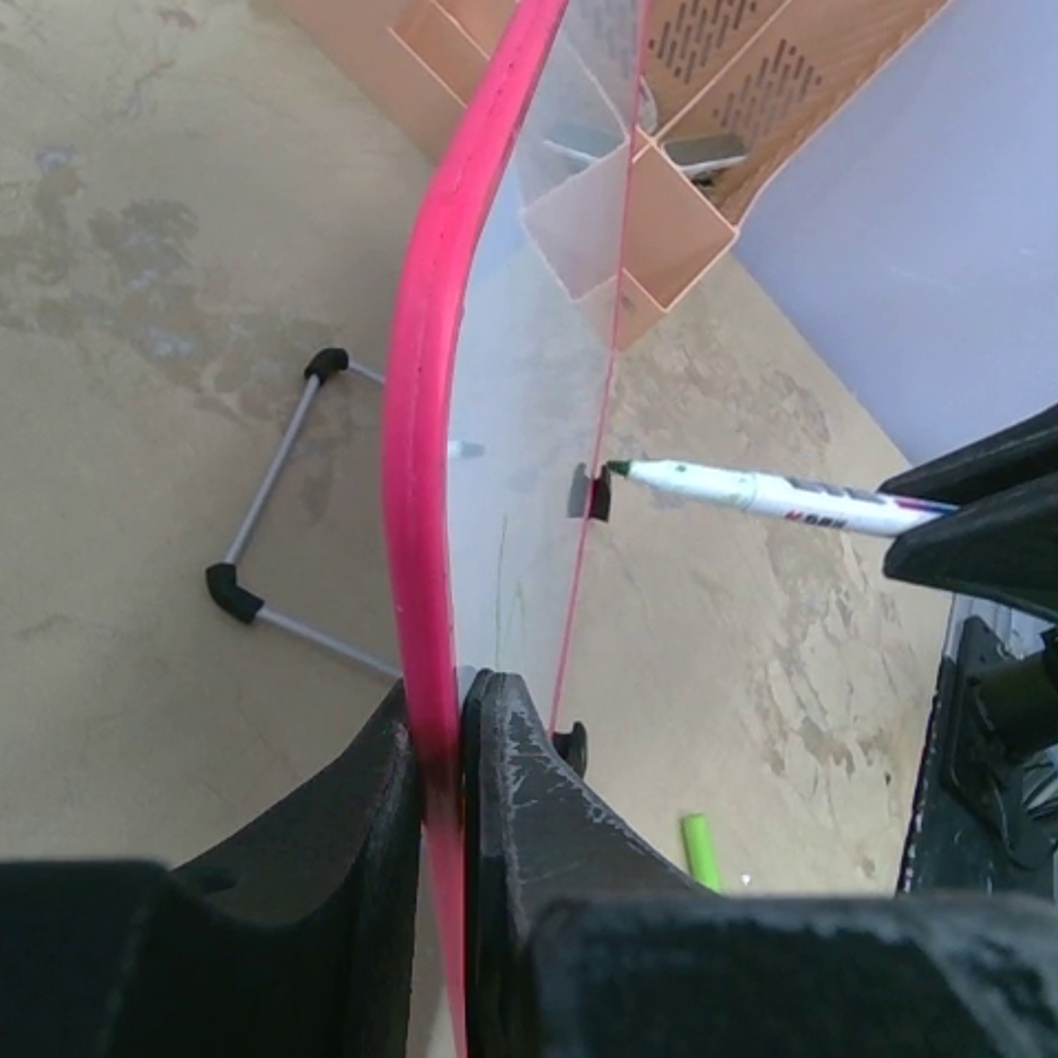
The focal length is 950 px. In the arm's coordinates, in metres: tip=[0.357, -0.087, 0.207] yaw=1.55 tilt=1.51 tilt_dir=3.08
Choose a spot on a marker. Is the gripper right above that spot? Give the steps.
Marker: at (801, 501)
Where the gripper would land: (107, 962)
Offset right in the image ≈ 0.084 m
Offset up in the image ≈ 0.073 m
Image right, in the arm's axes = (cos(yaw), sin(yaw)) = (cos(1.55), sin(1.55)) = (0.021, 1.000)
Image up, in the arm's axes = (-sin(yaw), cos(yaw)) = (-1.000, 0.021)
Move = offset right × image right + offset up × image up = 0.084 × (0.021, 1.000) + 0.073 × (-1.000, 0.021) = (-0.071, 0.086) m
New position = tip + move = (0.357, -0.087) + (-0.071, 0.086) = (0.286, -0.001) m
Length of the move = √((-0.071)² + 0.086²) = 0.112 m
Lined up (within 0.02 m)? 0.112 ≥ 0.02, so no
